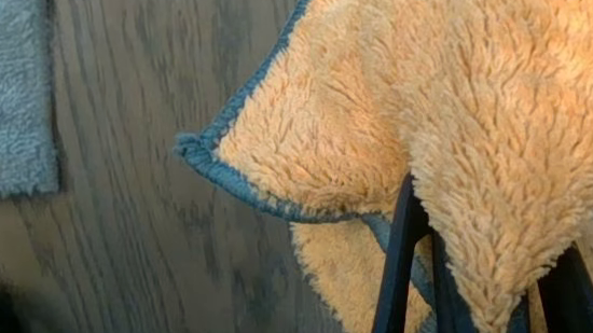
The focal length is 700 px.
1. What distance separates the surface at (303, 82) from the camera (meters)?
roughly 0.137 meters
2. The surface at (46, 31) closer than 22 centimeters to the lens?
no
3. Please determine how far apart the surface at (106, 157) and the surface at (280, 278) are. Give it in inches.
roughly 5.6 inches
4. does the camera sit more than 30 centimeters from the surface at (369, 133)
no
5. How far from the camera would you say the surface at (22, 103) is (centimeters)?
roughly 46.9 centimeters
